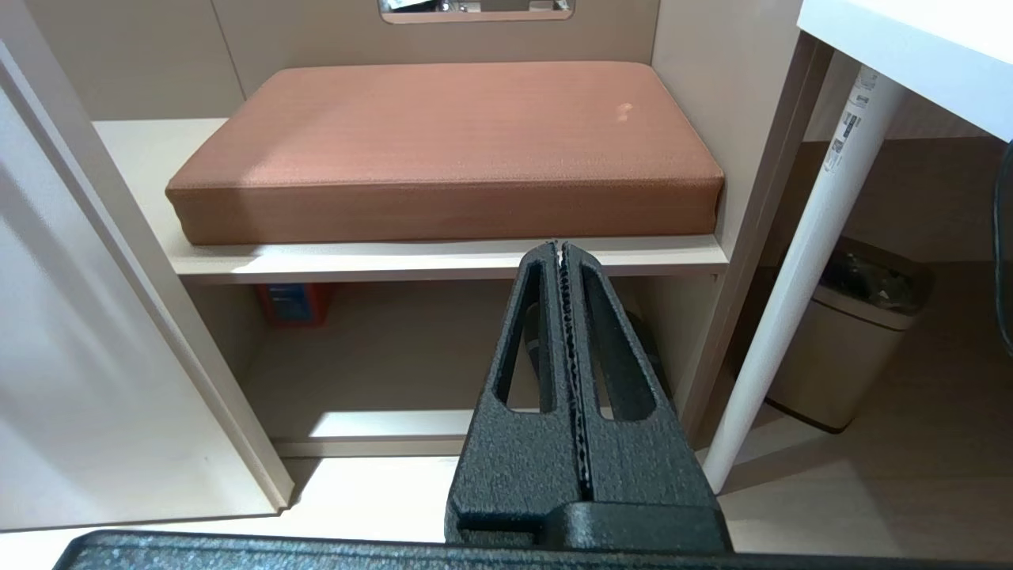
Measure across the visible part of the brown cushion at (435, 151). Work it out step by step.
Actual size ≈ 67.1 cm
Edge pixels: (191, 157), (703, 146)
Apparent size = √((703 - 191)² + (157 - 146)²) = 512 px
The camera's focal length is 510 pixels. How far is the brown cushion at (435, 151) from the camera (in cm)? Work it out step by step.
Depth = focal length × actual size / apparent size = 510 × 67.1 / 512 = 66.8 cm
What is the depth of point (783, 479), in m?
0.852
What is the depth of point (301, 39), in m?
0.914
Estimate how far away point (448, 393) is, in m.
0.924
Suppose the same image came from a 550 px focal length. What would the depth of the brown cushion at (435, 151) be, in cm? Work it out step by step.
Depth = focal length × actual size / apparent size = 550 × 67.1 / 512 = 72.1 cm
